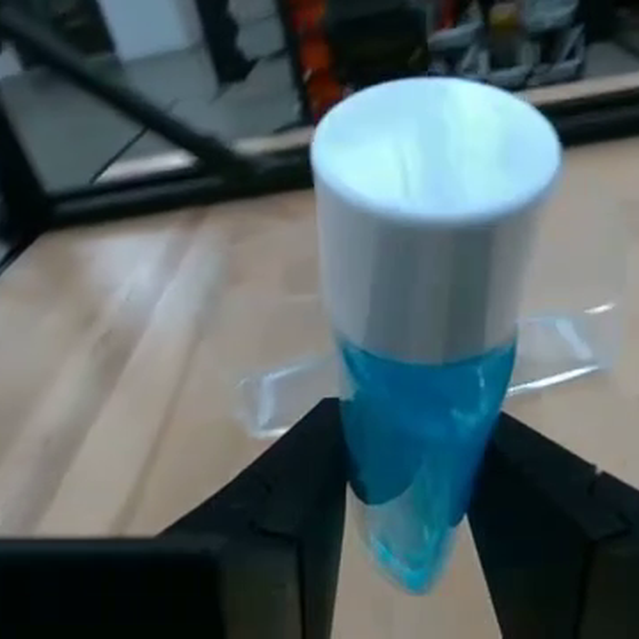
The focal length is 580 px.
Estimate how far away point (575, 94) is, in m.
0.547
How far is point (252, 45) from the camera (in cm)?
236.8
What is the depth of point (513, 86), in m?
1.882
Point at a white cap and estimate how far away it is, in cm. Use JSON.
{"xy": [435, 149], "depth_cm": 4.9}
